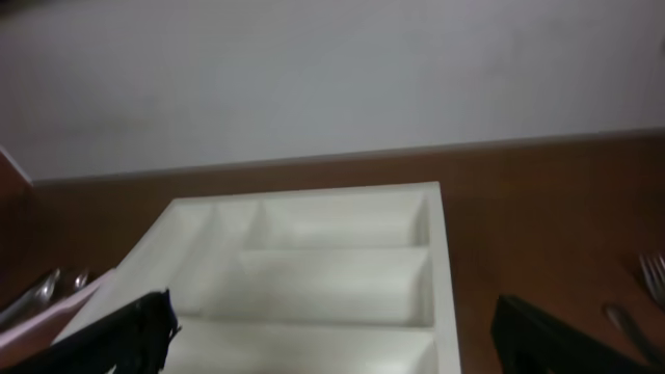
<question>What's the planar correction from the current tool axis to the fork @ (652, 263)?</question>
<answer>33.8 cm to the right and 15.0 cm down</answer>
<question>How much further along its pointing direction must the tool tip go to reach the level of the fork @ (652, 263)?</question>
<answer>21.8 cm</answer>
